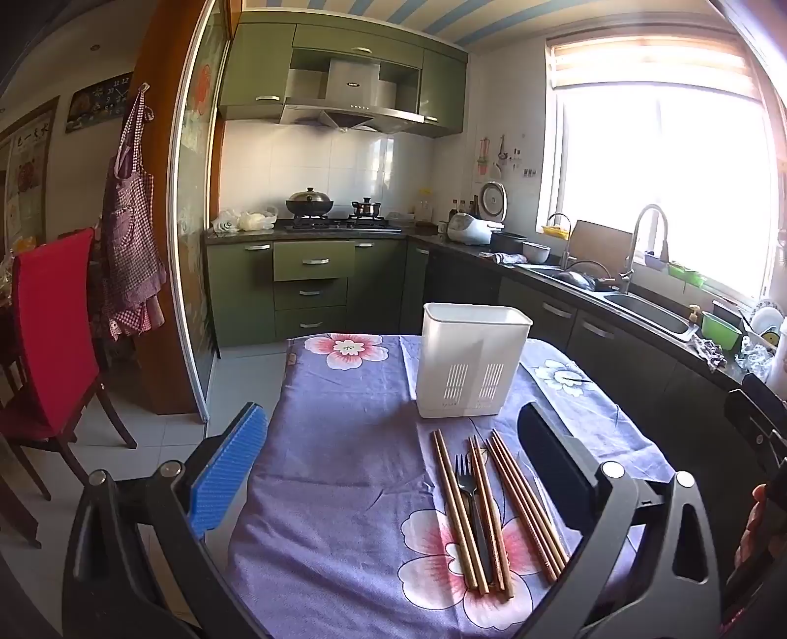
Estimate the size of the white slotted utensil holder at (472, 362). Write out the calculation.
True size ≈ 16.4 cm
Edge pixels: (469, 416), (477, 304)
Size in the image = √((477 − 469)² + (416 − 304)²) = 112 px
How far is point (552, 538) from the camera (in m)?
0.225
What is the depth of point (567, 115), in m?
1.311
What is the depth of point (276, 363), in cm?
180.3
